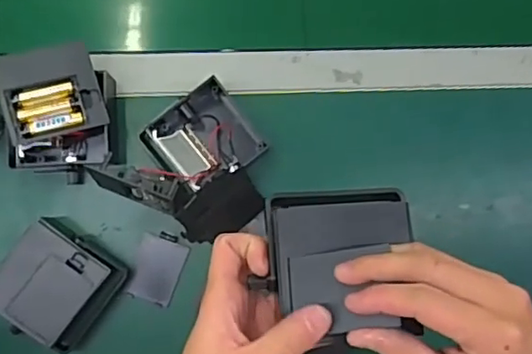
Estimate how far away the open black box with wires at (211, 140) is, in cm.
54.1
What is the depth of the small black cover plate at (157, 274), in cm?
55.1
